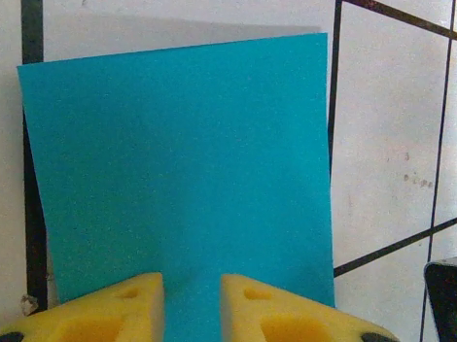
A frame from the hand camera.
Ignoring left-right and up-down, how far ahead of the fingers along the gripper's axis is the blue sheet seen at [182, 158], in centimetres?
1.2
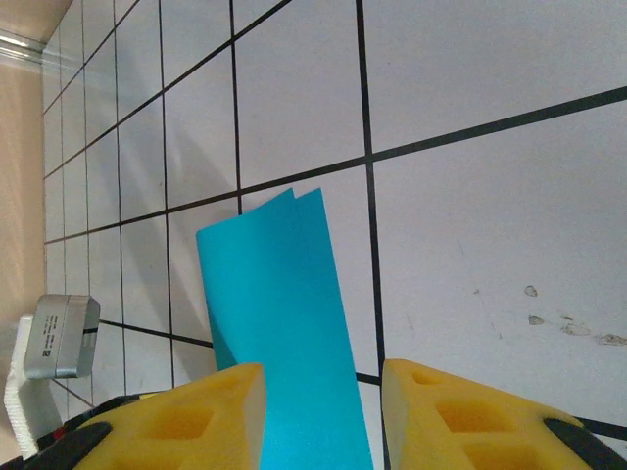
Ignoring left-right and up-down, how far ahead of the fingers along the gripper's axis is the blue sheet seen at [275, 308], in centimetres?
11.2
